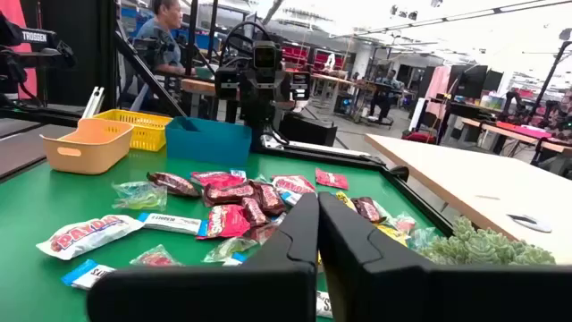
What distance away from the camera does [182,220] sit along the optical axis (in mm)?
389

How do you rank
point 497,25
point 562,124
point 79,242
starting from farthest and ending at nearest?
point 497,25 > point 562,124 > point 79,242

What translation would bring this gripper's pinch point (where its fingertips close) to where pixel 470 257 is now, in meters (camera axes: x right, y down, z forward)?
(0.137, 0.058, 0.118)

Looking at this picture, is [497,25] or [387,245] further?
[497,25]

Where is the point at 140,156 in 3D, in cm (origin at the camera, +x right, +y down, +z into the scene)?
(-28.7, -0.7, 58.1)

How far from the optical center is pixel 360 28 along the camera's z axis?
11.914 feet

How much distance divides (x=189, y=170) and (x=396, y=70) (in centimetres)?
358.8

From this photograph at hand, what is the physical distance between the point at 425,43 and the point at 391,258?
13.988ft

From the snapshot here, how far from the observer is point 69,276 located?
10.89 inches

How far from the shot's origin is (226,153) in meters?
0.635

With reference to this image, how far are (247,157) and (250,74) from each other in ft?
0.595

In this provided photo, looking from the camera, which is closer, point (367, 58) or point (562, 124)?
point (562, 124)

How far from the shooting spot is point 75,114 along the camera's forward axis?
68.2cm

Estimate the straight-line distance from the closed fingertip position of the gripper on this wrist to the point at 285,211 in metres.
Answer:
0.356

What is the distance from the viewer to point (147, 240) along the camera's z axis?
1.147ft

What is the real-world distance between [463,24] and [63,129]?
13.836ft

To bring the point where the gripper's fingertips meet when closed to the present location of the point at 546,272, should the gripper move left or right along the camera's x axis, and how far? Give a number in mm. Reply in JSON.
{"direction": "right", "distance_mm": 21}

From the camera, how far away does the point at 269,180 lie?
0.594 m

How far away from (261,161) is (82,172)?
0.356m

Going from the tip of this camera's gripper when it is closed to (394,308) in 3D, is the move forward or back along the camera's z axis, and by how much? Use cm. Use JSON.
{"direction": "back", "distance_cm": 6.3}

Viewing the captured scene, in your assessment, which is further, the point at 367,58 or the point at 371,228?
the point at 367,58

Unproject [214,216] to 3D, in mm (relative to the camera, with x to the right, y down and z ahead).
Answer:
(-97, 78, 409)

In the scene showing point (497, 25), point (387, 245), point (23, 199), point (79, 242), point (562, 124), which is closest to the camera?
point (387, 245)

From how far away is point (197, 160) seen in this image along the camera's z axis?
62.4cm

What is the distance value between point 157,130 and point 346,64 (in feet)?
11.414

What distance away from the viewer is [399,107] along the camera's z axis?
3710 mm

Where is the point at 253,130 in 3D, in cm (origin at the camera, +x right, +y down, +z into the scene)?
(-7.7, -7.7, 74.1)
